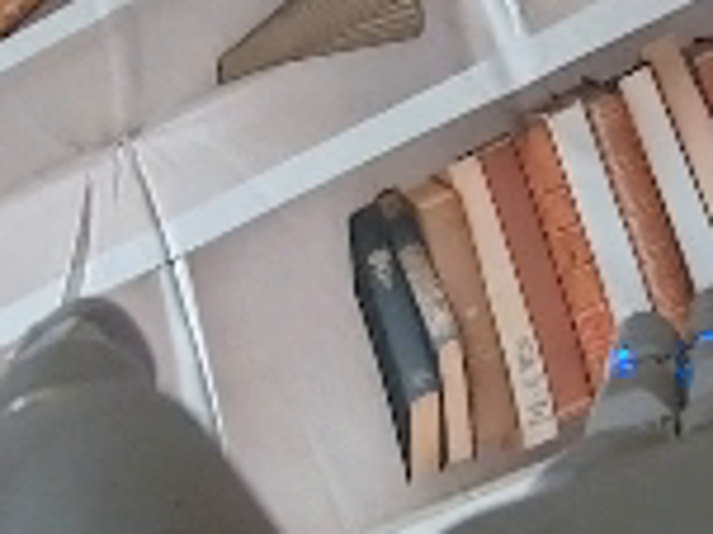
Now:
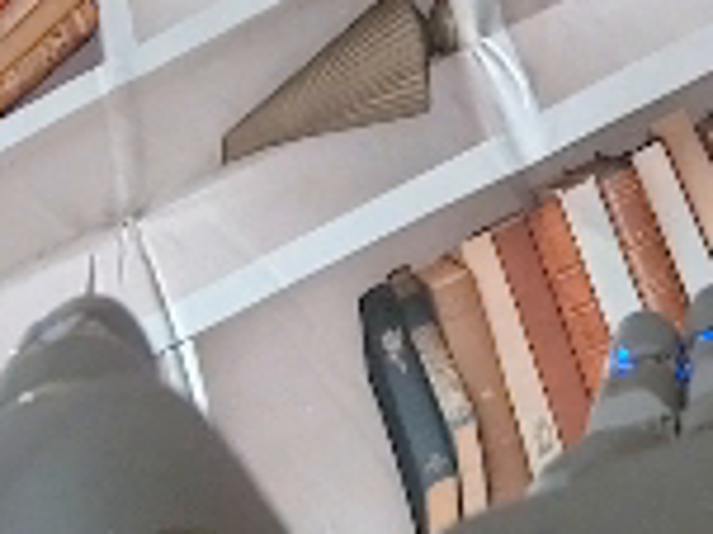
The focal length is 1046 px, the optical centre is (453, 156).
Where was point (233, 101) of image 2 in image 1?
[229, 24]
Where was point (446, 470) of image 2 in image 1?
[429, 385]
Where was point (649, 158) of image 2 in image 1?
[636, 82]
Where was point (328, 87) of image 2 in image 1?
[321, 11]
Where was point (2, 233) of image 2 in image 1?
[1, 152]
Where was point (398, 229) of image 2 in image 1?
[389, 150]
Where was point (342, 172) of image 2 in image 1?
[333, 94]
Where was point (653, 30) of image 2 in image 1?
out of view
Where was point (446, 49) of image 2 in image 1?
out of view
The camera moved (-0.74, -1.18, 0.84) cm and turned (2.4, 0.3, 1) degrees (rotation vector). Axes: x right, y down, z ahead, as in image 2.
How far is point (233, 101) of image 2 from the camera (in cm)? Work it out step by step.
In image 1: (229, 24)
Lens distortion: small, but non-square pixels can throw off triangulation
Estimated depth ≈ 55.7 cm
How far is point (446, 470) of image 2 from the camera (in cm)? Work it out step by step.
In image 1: (429, 385)
Lens distortion: small, but non-square pixels can throw off triangulation
Estimated depth ≈ 45.8 cm
